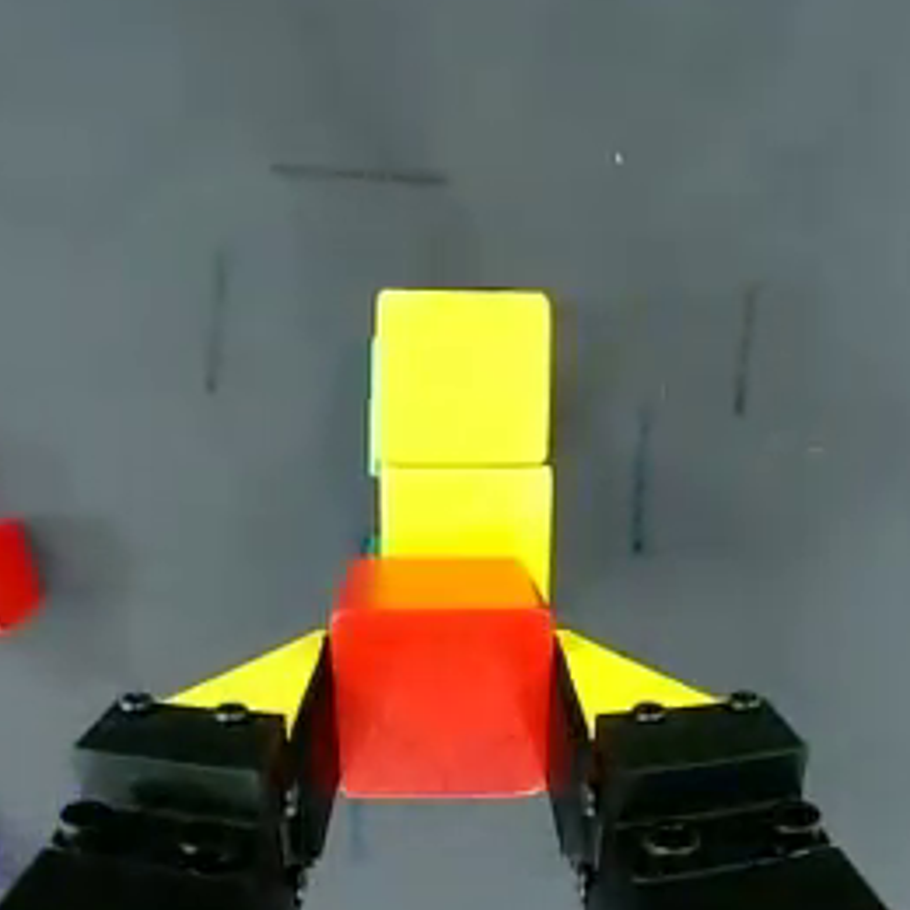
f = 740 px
In this image, is the yellow cube at pixel (463, 355) narrower than 1cm?
(A) Yes
(B) No

B

How far is the yellow cube at pixel (463, 355) from where the picture was taken?
(A) 12.7cm
(B) 8.5cm
(C) 19.0cm

A

